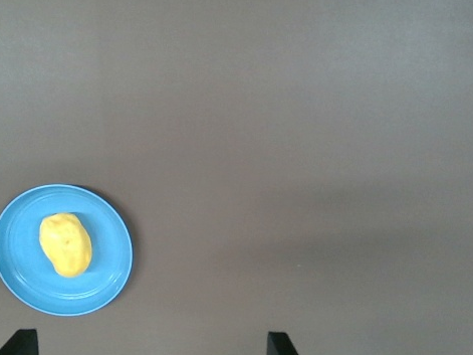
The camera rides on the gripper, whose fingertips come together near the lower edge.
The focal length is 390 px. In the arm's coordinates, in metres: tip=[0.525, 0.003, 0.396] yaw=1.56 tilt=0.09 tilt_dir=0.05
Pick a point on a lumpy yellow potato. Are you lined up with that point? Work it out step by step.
Lumpy yellow potato: pixel (64, 239)
Going straight down, the gripper lands at: (170, 184)
Gap right in the picture ≈ -0.140 m
Gap up in the picture ≈ -0.065 m
Picture right, in the arm's axes = (cos(yaw), sin(yaw)) = (cos(1.56), sin(1.56)) = (0.011, 1.000)
Picture up, in the arm's axes = (-sin(yaw), cos(yaw)) = (-1.000, 0.011)
Move = gap right × picture right + gap up × picture up = -0.140 × (0.011, 1.000) + (-0.065) × (-1.000, 0.011) = (0.063, -0.141) m
New position = tip + move = (0.525, 0.003) + (0.063, -0.141) = (0.588, -0.138) m
Distance to move = √(0.063² + (-0.141)²) = 0.154 m
Lined up (within 0.02 m)? 0.154 ≥ 0.02, so no
